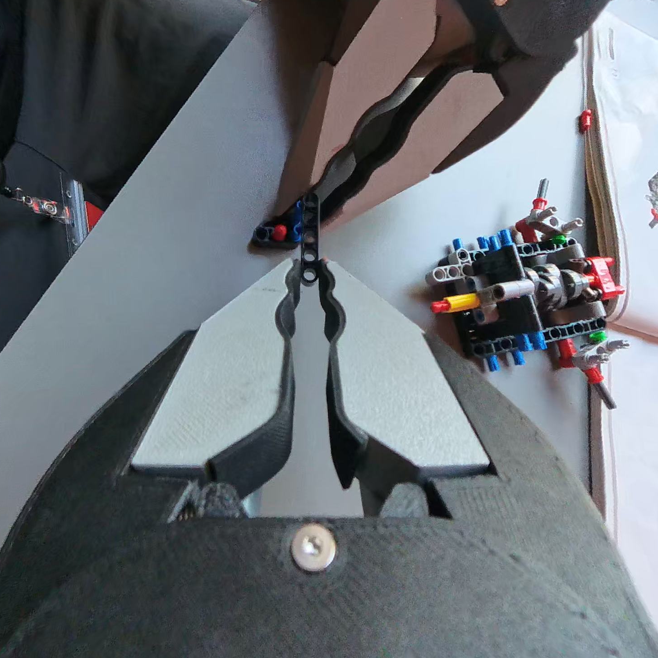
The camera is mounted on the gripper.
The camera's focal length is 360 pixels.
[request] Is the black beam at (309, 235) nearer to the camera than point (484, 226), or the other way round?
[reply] the black beam at (309, 235)
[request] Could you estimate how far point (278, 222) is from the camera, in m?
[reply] around 0.171 metres
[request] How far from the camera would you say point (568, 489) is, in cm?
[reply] around 6.6 centimetres
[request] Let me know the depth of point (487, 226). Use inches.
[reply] around 8.4 inches
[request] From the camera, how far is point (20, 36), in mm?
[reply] around 239 millimetres
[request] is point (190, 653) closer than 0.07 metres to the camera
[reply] yes
